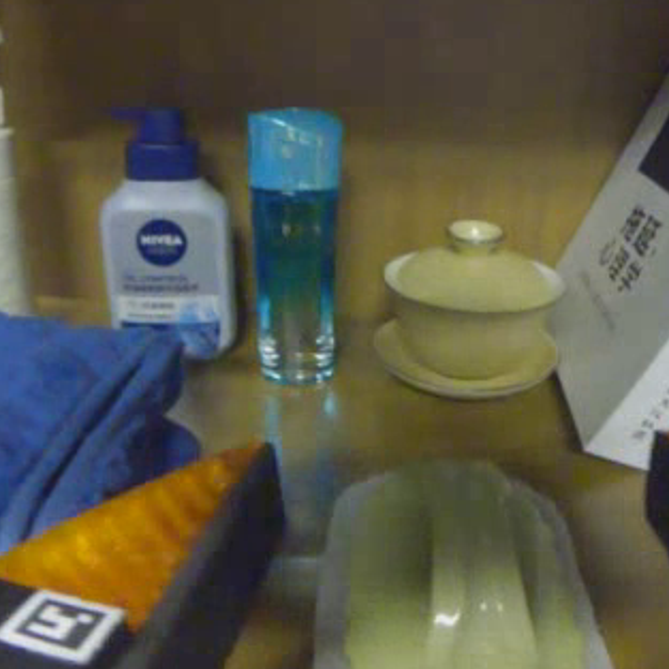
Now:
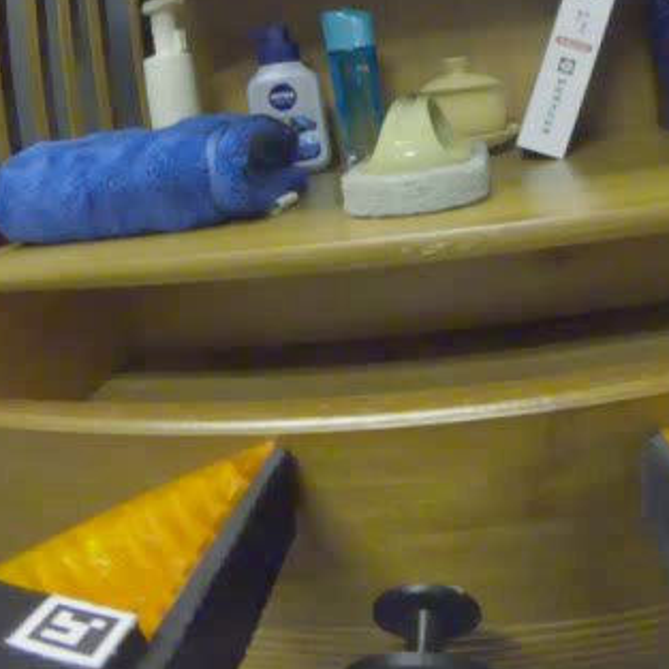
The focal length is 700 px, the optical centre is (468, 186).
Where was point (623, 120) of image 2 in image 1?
out of view
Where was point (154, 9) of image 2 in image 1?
out of view
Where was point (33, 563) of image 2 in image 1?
on the gripper
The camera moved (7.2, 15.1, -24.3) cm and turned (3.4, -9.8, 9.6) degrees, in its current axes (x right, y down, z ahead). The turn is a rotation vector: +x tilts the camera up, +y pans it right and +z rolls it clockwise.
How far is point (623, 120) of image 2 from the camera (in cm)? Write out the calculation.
In image 1: out of view, so can't triangulate
Estimated depth ≈ 61.9 cm
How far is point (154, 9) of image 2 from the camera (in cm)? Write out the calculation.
In image 1: out of view, so can't triangulate
Estimated depth ≈ 52.8 cm
